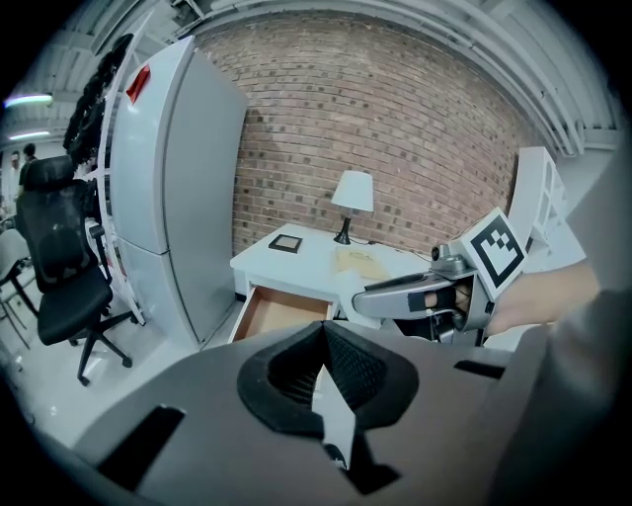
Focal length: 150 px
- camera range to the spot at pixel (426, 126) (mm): 664
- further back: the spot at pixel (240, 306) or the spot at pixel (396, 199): spot at pixel (240, 306)
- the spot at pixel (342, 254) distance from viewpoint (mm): 521
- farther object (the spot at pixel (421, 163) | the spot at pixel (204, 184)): spot at pixel (421, 163)
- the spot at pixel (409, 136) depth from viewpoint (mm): 708
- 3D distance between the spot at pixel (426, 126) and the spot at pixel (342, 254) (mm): 1009
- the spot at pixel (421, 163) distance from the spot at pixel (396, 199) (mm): 291
